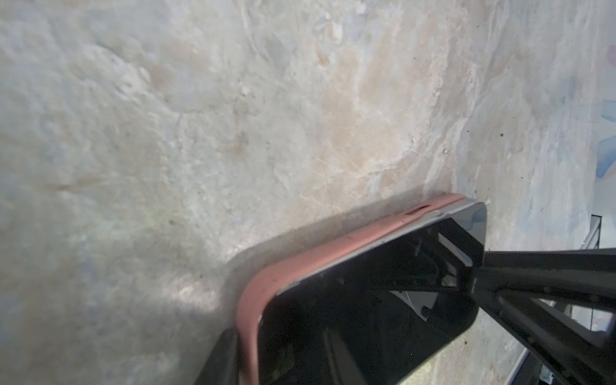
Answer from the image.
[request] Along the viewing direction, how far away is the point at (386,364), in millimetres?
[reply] Looks like 142 millimetres.
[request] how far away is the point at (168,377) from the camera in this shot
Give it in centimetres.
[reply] The camera is 8.8 centimetres from the point at (168,377).
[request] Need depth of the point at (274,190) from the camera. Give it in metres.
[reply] The point at (274,190) sits about 0.105 metres away.
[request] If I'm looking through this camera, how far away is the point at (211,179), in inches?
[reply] Approximately 3.5 inches.
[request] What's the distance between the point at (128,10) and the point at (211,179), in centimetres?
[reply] 4.5 centimetres or so.
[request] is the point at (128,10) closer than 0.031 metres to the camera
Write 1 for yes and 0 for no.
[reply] 0
